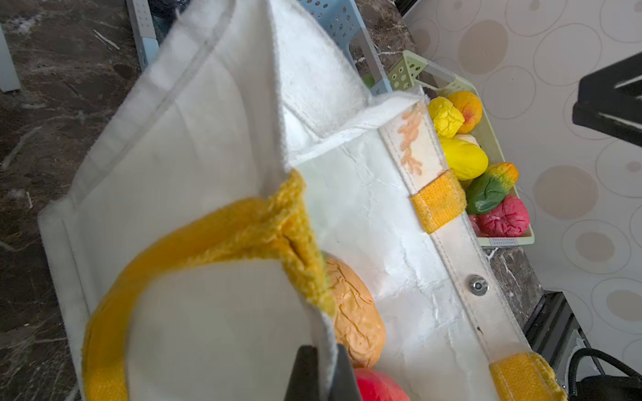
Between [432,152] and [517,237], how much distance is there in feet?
1.205

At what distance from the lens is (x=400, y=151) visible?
0.679 ft

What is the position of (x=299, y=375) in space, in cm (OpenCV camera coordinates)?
(-0.6, 4.1, 8.1)

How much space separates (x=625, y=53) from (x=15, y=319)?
86.1 centimetres

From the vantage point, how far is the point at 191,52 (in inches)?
3.83

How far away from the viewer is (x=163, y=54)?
10.1 cm

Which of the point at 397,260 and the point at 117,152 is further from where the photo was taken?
the point at 397,260

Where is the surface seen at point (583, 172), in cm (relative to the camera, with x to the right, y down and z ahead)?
(51.8, -5.2, 60.9)

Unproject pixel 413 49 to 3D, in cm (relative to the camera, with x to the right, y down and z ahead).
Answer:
(21.3, -32.7, 70.2)

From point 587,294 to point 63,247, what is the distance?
863 mm

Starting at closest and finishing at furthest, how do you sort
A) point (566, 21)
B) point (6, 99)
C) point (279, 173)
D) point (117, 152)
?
point (279, 173) → point (117, 152) → point (6, 99) → point (566, 21)

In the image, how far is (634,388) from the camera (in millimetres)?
387

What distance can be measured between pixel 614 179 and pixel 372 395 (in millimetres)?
655

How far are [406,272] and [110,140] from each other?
0.221 meters

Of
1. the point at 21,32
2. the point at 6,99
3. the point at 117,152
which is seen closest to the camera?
the point at 117,152

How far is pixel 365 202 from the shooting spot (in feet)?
0.771

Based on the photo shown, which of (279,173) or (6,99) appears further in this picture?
(6,99)

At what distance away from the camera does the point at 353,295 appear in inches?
9.65

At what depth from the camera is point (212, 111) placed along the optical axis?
0.101 meters

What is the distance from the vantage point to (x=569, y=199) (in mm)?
633

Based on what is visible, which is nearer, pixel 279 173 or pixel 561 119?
pixel 279 173

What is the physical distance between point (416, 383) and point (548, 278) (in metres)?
0.609

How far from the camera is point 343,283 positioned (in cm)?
24.4
